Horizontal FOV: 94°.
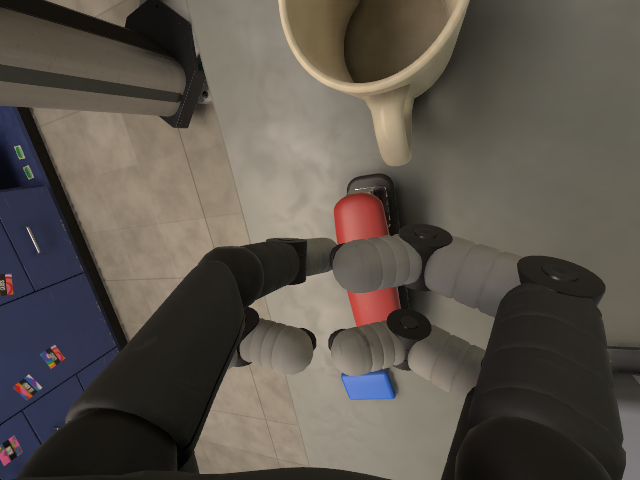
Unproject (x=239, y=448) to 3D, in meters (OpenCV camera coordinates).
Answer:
(-0.520, 1.347, 1.918)

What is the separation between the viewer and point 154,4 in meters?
0.993

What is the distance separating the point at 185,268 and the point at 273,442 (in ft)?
3.827

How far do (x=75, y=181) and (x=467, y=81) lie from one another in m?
2.053

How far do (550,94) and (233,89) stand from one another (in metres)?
0.229

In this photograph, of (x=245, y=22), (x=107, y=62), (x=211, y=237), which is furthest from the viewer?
(x=211, y=237)

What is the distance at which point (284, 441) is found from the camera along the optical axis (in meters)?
1.740

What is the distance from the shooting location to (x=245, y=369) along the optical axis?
165.4 centimetres

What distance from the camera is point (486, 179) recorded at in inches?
8.23

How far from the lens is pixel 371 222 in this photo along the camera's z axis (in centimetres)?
18.7

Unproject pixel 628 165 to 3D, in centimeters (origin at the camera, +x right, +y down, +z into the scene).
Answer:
(18.8, -4.5, 18.1)

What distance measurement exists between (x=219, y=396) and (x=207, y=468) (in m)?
0.781

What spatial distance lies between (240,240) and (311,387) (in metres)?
1.120

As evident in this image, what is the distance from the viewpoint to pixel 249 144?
0.861 feet

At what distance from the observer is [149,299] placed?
1.745m

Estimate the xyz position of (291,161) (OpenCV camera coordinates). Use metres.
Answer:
(-0.024, -0.067, 0.254)

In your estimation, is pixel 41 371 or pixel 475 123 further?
pixel 41 371

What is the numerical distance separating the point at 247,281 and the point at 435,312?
217 millimetres

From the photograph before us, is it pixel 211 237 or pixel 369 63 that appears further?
pixel 211 237

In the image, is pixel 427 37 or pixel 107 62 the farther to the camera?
pixel 107 62

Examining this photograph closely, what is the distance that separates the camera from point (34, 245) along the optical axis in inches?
57.92

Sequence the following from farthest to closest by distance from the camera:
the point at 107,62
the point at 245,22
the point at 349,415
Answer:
the point at 107,62, the point at 349,415, the point at 245,22

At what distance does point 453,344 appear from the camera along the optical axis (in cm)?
10.0
